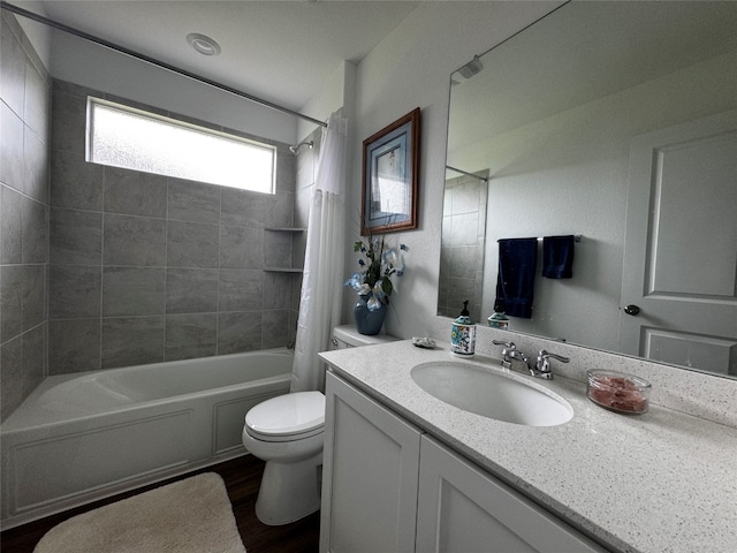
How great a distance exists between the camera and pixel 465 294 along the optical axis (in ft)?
4.17

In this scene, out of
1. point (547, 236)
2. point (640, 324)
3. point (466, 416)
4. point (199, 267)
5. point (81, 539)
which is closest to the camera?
point (466, 416)

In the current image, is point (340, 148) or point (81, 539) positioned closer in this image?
point (81, 539)

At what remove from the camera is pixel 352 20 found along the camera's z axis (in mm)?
1583

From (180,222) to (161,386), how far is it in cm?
118

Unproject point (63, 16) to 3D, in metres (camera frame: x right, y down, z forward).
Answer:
(-1.71, -1.46, 1.64)

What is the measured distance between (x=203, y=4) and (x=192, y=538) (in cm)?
252

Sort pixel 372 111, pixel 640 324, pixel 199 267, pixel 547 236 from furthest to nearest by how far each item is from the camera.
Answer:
pixel 199 267 → pixel 372 111 → pixel 547 236 → pixel 640 324

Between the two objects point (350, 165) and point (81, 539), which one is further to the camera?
point (350, 165)

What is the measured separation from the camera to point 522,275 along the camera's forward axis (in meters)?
1.08

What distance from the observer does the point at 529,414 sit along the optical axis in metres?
0.88

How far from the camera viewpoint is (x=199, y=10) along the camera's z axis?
1543 mm

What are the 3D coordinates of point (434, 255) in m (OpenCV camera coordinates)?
(0.32, -0.10, 1.42)

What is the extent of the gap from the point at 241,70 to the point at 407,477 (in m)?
2.51

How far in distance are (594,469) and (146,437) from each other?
1.94 metres

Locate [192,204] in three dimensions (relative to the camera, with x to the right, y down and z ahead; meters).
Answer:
(-1.32, -0.54, 2.19)

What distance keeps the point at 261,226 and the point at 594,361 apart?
7.75 feet

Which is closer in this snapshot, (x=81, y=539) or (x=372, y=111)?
(x=81, y=539)

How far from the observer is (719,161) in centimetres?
70

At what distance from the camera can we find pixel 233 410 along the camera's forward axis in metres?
1.77

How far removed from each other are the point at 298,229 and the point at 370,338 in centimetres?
125

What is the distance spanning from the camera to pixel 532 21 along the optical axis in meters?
1.06

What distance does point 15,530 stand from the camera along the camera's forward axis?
1.25m
